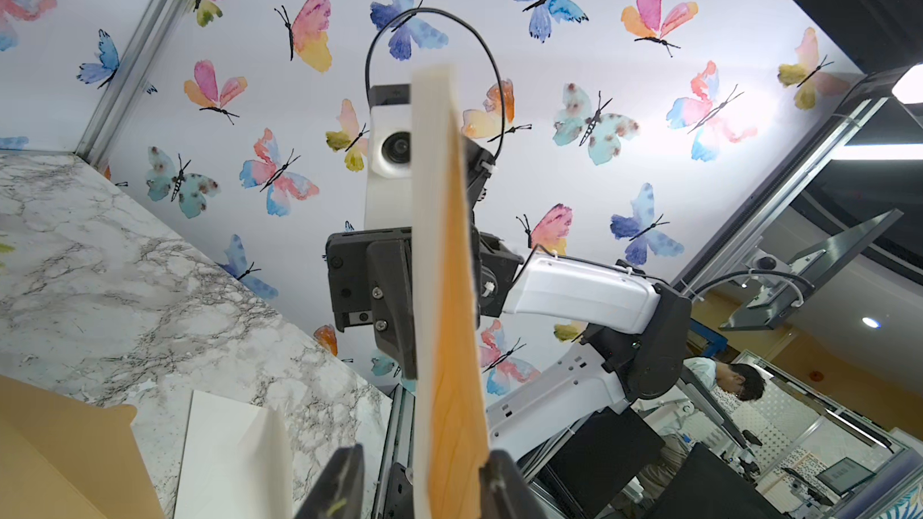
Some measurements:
1. How should I move — left/right, up/down — so the gripper aims at the white envelope at (232,514)? [centimetres]
19.2 cm to the left; 32.1 cm down
2. By how much should the gripper move forward to bring its tips level with the white envelope at (232,514)? [centimetres]
about 17.4 cm
